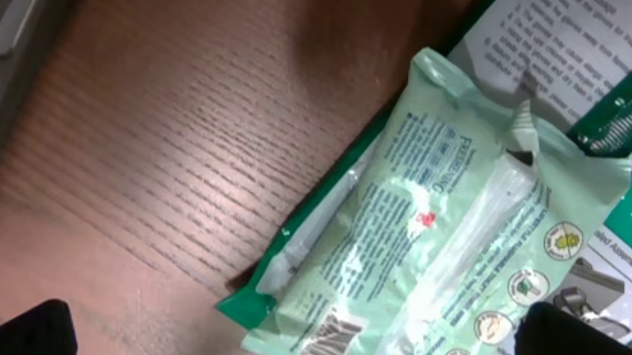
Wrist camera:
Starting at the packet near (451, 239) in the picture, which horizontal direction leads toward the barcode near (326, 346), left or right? Left.
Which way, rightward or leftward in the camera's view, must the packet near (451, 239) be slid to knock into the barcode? Leftward.
